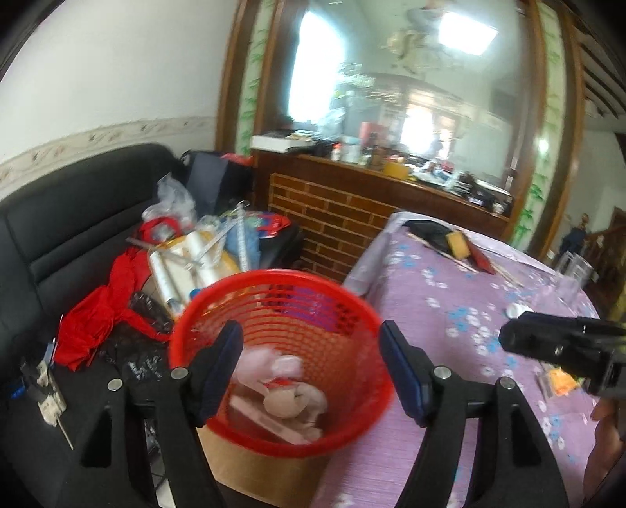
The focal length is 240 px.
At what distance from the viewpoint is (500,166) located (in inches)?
30.90

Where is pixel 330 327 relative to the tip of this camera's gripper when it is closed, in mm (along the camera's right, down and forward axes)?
(24, 45, 153)

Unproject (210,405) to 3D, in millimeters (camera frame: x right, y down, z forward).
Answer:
(-36, 51, 69)

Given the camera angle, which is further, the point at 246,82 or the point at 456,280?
the point at 246,82

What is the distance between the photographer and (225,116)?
41.21 inches

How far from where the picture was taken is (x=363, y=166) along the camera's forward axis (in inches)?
36.01

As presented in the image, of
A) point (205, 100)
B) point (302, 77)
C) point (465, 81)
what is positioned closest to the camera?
point (465, 81)

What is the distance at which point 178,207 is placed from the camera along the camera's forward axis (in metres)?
0.780

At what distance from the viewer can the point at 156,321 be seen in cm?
55.1

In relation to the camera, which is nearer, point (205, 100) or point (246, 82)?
point (246, 82)

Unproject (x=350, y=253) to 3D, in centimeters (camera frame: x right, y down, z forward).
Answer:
(17.1, -3.5, 104.6)

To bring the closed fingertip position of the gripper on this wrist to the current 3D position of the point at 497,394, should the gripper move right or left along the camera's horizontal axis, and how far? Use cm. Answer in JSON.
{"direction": "right", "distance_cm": 6.6}

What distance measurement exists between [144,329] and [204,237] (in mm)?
379

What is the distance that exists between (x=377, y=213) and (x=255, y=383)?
0.807 meters

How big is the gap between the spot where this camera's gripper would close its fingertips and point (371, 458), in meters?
0.138

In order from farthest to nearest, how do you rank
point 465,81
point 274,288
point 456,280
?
1. point 465,81
2. point 456,280
3. point 274,288

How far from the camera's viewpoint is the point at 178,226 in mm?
759

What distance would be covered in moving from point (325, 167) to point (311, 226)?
27.5 centimetres

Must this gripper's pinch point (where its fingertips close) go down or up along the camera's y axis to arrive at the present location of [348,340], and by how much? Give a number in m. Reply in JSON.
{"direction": "down", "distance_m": 0.057}

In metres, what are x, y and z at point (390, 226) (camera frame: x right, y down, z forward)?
(0.203, -0.090, 0.589)

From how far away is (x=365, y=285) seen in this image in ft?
2.132

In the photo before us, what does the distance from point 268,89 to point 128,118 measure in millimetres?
696

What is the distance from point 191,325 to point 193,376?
0.146m

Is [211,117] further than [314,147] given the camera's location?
Yes

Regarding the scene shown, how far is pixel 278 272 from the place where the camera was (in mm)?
282

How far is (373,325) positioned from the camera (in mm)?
240

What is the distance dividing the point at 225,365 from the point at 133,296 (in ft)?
2.337
